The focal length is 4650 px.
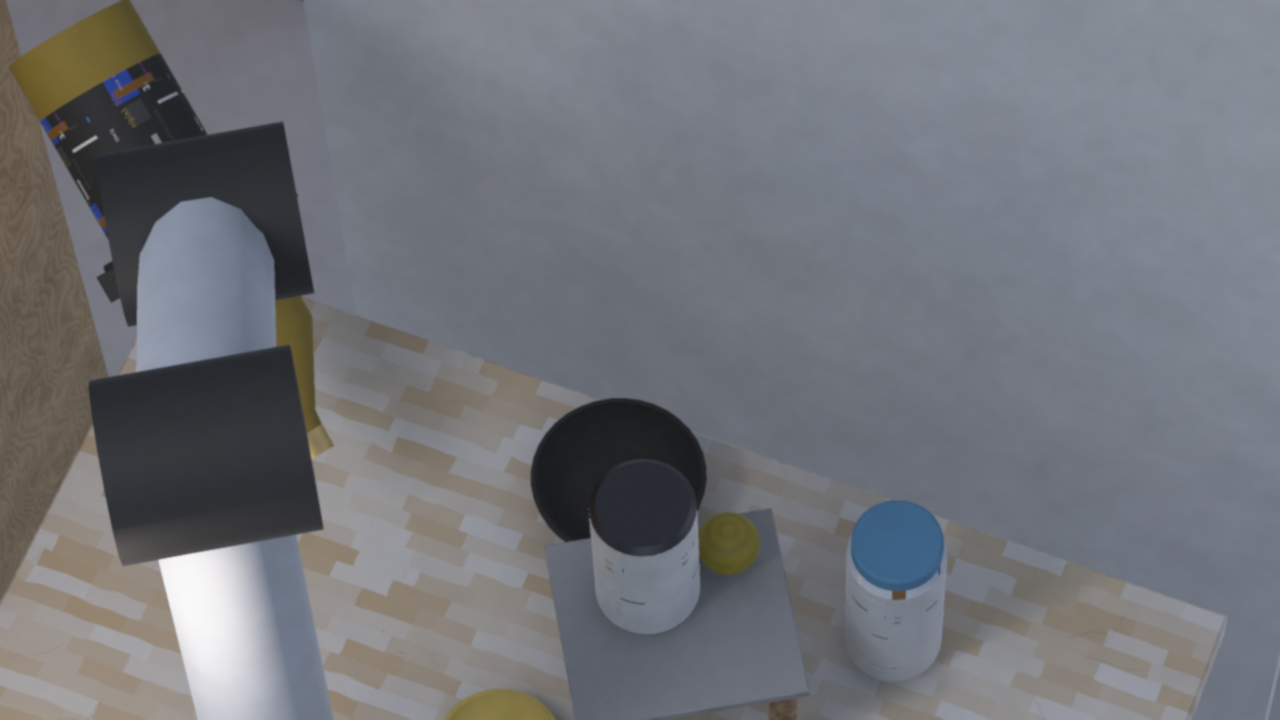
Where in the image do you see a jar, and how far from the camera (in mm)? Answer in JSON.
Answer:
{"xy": [895, 590], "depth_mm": 2905}

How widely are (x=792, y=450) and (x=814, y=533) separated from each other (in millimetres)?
544

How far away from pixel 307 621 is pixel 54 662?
526mm

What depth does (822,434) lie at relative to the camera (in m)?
3.577

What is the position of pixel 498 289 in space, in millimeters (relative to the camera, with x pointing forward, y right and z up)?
(3581, -109, 54)

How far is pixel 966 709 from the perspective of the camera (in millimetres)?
3015

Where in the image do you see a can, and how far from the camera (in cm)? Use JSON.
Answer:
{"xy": [645, 546], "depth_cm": 282.1}

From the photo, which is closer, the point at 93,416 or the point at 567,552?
the point at 93,416

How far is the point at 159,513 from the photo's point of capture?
94.88 inches

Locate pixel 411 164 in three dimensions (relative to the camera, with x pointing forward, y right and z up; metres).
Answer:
(3.460, -0.170, 0.145)

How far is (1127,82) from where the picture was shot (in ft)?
9.770

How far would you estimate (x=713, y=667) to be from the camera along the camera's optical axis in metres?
2.915

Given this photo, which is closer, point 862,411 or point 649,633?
point 649,633

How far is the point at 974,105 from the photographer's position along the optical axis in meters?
3.075

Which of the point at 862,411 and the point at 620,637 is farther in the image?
the point at 862,411

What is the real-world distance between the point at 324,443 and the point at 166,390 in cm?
53.8

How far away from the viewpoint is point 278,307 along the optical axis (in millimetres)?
2930

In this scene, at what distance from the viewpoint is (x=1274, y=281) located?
3118 mm

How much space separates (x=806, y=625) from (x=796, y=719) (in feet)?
0.331
